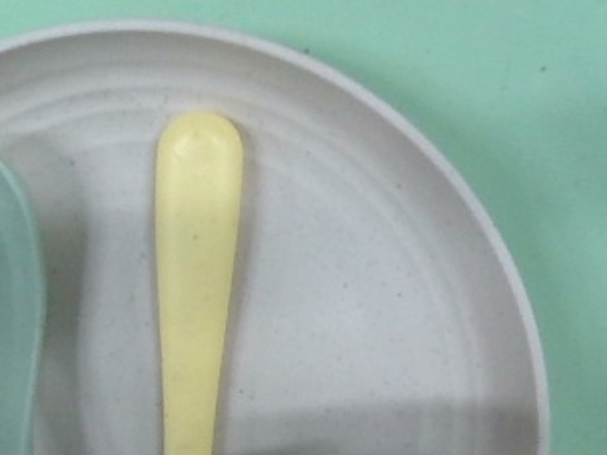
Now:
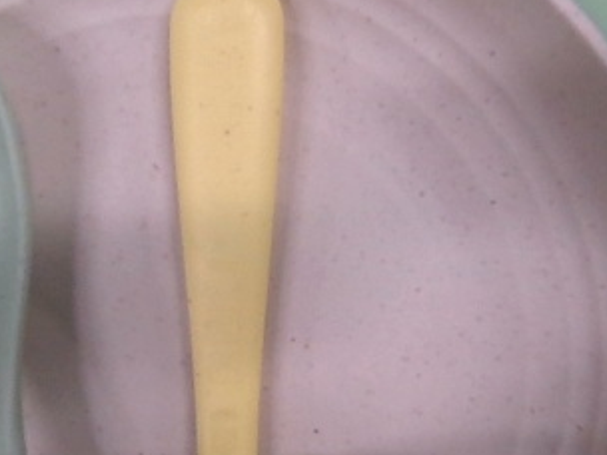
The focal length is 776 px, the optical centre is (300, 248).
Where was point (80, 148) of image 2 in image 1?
[86, 238]
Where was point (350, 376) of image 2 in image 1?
[284, 420]
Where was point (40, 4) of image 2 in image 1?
[60, 131]
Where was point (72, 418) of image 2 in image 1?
[70, 440]
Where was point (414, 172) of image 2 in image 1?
[339, 268]
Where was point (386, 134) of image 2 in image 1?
[319, 239]
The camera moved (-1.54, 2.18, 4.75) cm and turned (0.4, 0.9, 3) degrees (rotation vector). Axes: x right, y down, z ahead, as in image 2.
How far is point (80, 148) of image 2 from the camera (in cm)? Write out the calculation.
In image 1: (86, 238)
Lens distortion: small
Corrected for the turn = (86, 238) rotated by (-0.4, -0.9, -3) degrees = (73, 255)
Disparity in y = 255 − 148 = 107 px
Pixels from centre = 255 − 248 = 7 px
Depth = (focal length × move down − pixels from centre × move ahead) ÷ disparity = (776 × 2.18 − 7 × 4.75) ÷ 107 = (1691.68 − 33.25) ÷ 107 = 1658.43 ÷ 107 = 15.5 cm
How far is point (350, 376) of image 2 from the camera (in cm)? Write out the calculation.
In image 1: (284, 420)
Lens distortion: small
Corrected for the turn = (284, 420) rotated by (-0.4, -0.9, -3) degrees = (281, 427)
Disparity in x = 281 − 350 = -69 px
Pixels from centre = 281 − 300 = -19 px
Depth = (focal length × move right − pixels from centre × move ahead) ÷ disparity = (776 × (-1.54) − (-19) × 4.75) ÷ (-69) = (-1195.04 − (-90.25)) ÷ (-69) = -1104.79 ÷ (-69) = 16.0 cm
